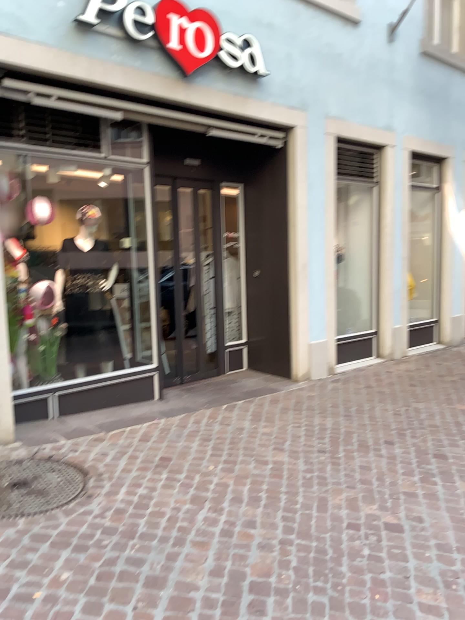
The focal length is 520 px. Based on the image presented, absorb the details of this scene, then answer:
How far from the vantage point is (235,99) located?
4.64 meters

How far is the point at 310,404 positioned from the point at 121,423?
1.69 metres

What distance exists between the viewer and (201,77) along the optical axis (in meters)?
4.39

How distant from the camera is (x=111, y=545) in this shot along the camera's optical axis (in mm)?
2342

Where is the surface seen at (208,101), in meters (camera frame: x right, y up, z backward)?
(-0.22, 1.78, -4.44)

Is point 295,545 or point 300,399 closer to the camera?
point 295,545

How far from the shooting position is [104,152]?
4.36 m

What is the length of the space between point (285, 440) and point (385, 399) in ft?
4.91

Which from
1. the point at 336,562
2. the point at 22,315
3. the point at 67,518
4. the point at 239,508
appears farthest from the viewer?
the point at 22,315

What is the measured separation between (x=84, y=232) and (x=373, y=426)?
117 inches

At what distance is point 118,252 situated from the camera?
16.1 ft

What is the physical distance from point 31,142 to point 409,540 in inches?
142

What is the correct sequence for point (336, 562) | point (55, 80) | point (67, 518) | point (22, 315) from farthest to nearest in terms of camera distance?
point (22, 315) → point (55, 80) → point (67, 518) → point (336, 562)

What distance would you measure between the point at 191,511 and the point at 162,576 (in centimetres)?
54

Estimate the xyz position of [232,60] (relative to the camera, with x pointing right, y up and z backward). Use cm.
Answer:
(-1, 220, -458)

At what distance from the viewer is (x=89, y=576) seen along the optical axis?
212cm

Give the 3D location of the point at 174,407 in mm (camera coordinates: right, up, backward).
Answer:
(-504, -841, -4395)

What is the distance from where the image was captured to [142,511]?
2.65 metres

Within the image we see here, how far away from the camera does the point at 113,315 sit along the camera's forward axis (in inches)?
187

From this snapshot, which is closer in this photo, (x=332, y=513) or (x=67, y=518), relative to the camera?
(x=67, y=518)

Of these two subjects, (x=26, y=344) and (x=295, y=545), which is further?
(x=26, y=344)

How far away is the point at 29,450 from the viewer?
3336 millimetres

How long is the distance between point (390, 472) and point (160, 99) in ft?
10.7
